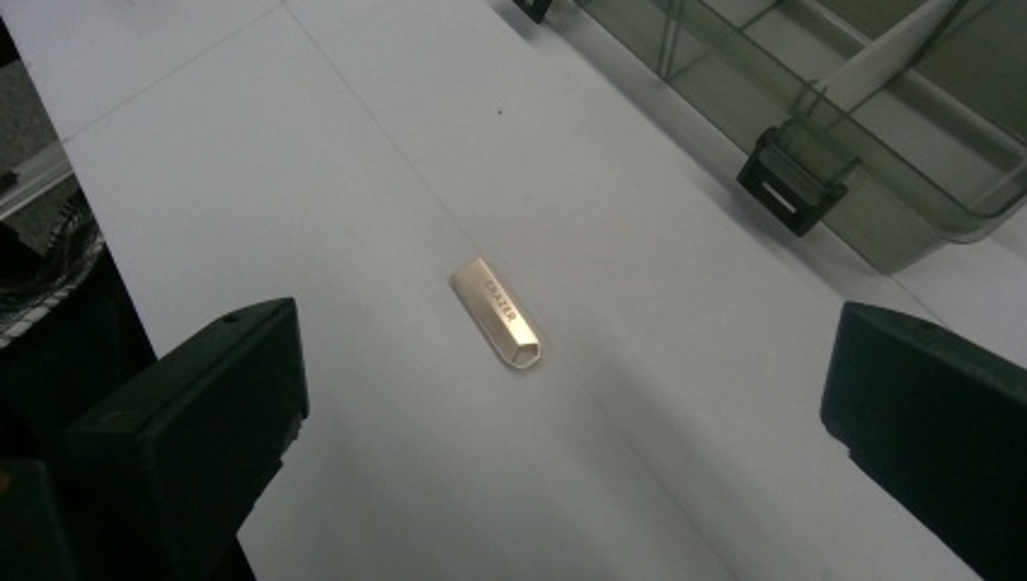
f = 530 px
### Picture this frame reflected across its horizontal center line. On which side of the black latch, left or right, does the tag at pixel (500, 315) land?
left

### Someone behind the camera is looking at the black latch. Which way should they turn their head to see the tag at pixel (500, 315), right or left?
left

